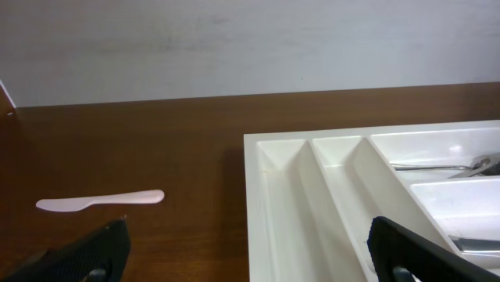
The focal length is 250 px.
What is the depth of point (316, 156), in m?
0.344
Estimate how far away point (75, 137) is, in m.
0.484
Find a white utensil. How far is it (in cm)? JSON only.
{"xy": [151, 196], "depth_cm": 34.1}
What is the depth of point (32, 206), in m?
0.339
